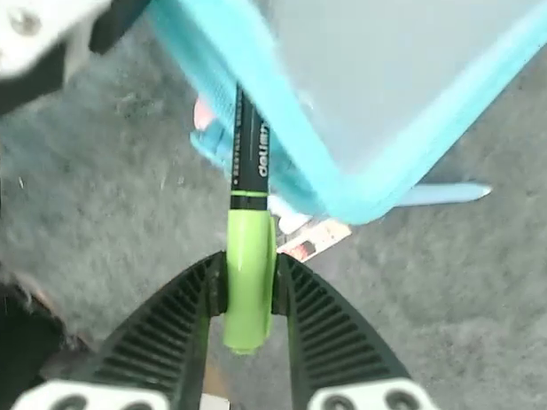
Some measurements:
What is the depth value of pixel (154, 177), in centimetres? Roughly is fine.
24 cm.
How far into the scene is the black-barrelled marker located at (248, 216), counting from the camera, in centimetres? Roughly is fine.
13 cm.
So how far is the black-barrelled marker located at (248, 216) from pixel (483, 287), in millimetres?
203 mm.
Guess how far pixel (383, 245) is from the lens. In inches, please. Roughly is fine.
10 in.
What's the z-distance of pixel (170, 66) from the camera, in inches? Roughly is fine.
9 in.
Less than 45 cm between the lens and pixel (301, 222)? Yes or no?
Yes.
